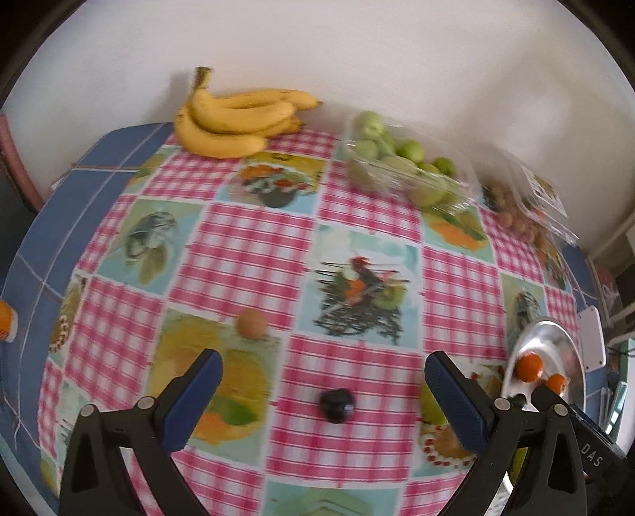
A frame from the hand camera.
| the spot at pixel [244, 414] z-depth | 167 mm |
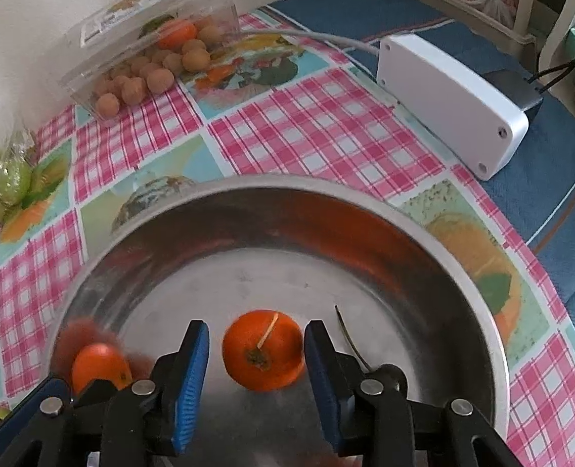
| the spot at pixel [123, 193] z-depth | 205 mm |
